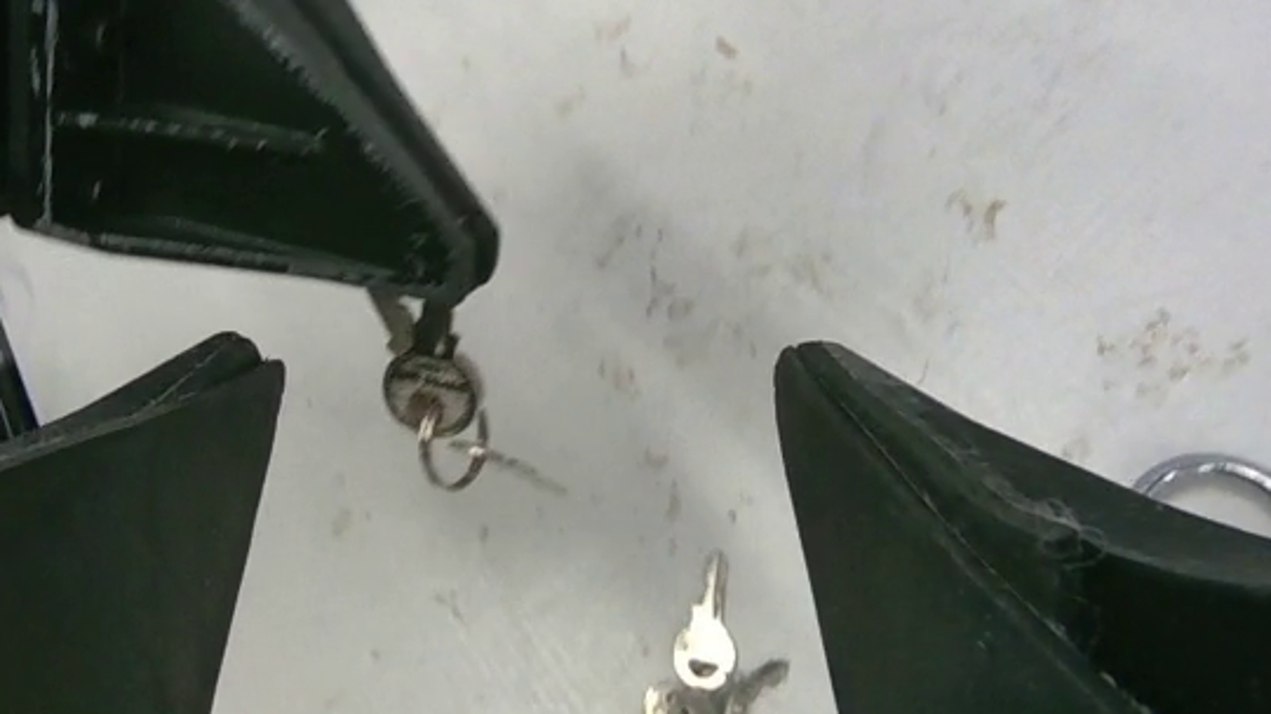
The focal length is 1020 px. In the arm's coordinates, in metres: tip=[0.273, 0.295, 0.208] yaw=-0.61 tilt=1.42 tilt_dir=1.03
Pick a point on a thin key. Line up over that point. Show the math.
Thin key: at (705, 647)
Where the gripper would land: (825, 602)
Offset right in the image ≈ -0.038 m
Offset up in the image ≈ -0.010 m
Image right, in the arm's axes = (cos(yaw), sin(yaw)) = (cos(-0.61), sin(-0.61)) = (0.820, -0.573)
Image up, in the arm's axes = (-sin(yaw), cos(yaw)) = (0.573, 0.820)
Move = offset right × image right + offset up × image up = -0.038 × (0.820, -0.573) + (-0.010) × (0.573, 0.820) = (-0.037, 0.014) m
Goal = tip + move = (0.273, 0.295) + (-0.037, 0.014) = (0.236, 0.309) m
Length of the move = √((-0.037)² + 0.014²) = 0.040 m
Already lined up (within 0.02 m)? 0.040 ≥ 0.02, so no
